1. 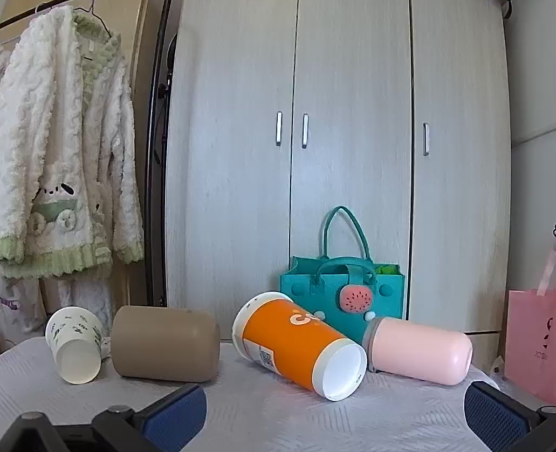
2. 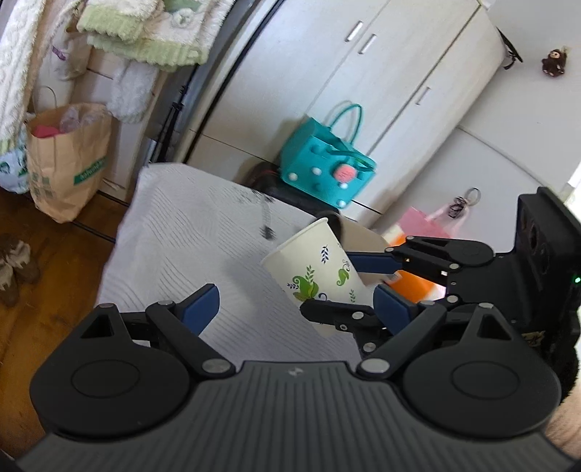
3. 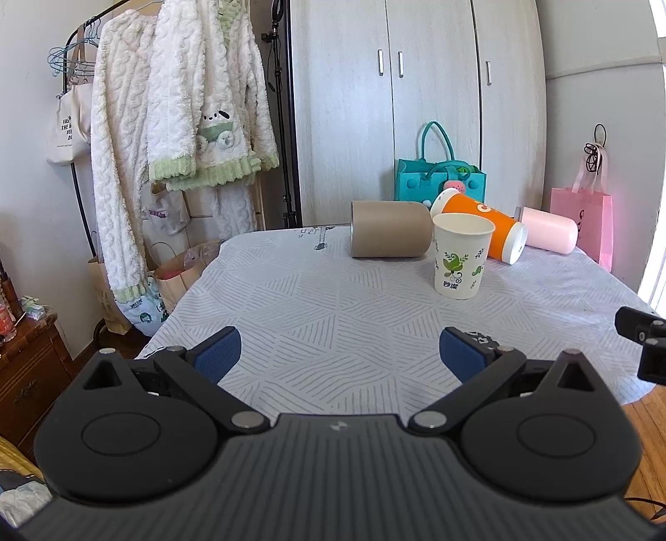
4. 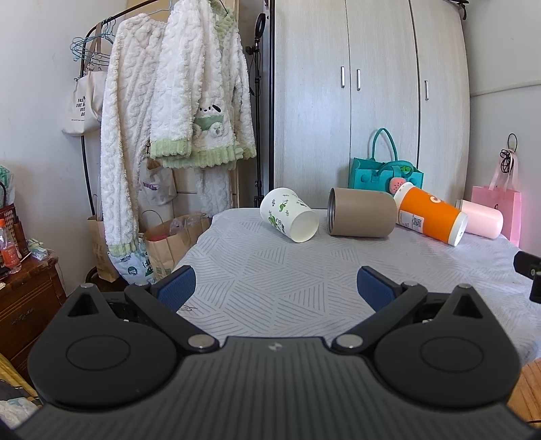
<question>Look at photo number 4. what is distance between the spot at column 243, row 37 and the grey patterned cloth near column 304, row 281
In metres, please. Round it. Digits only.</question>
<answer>1.34</answer>
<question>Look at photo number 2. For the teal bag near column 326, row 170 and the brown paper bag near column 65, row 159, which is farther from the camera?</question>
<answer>teal bag</answer>
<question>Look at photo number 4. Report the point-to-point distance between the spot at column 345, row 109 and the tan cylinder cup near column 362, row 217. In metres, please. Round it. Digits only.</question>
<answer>0.81</answer>
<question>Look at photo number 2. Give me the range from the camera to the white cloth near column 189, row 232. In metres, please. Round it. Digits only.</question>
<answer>0.25</answer>
